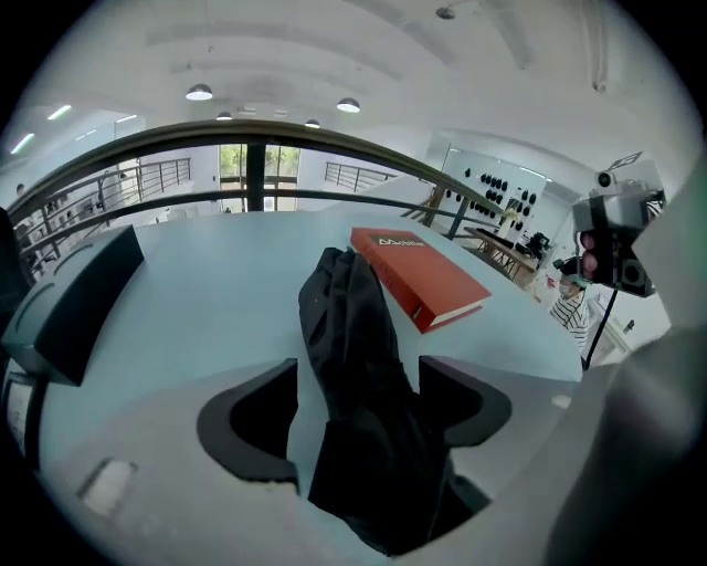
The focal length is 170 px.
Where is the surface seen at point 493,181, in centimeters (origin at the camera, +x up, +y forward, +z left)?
(262.1, 330.6, -365.0)

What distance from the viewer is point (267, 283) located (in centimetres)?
21.3

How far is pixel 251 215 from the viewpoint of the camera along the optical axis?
0.401 m

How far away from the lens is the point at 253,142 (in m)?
0.373

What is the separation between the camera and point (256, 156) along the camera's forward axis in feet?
1.333

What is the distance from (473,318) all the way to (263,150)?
70.5 centimetres

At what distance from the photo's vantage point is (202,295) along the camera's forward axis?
165mm

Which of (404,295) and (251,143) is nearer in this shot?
(404,295)

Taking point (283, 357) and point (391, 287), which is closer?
point (283, 357)

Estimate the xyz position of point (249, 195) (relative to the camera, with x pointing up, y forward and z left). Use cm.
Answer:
(28.2, 46.2, 35.5)

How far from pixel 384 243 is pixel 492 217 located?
16.968 ft

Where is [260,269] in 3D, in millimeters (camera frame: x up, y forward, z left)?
(17, 232, 145)

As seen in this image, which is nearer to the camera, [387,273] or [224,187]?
[387,273]

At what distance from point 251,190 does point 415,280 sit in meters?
0.568

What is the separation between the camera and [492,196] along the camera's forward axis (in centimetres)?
345.4

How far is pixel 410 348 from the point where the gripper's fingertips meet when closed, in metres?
0.094

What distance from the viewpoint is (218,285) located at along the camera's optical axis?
0.607ft

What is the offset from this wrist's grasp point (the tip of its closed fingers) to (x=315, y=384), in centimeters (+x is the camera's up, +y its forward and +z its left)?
(-3.7, 1.8, 4.3)

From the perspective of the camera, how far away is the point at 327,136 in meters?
0.464

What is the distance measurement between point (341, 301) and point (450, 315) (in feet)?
0.546

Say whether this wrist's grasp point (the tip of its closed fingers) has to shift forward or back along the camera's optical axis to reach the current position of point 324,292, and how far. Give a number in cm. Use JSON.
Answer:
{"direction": "forward", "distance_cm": 2.2}

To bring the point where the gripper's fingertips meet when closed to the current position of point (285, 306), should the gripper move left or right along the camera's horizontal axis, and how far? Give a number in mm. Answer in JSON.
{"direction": "left", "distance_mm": 93}

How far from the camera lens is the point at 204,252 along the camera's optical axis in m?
0.229

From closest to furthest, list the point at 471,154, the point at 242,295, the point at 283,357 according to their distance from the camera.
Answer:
1. the point at 283,357
2. the point at 242,295
3. the point at 471,154

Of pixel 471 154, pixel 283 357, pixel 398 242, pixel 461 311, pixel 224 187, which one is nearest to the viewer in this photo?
pixel 283 357

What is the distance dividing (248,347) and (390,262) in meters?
0.221

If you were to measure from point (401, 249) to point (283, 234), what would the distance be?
25.0 cm
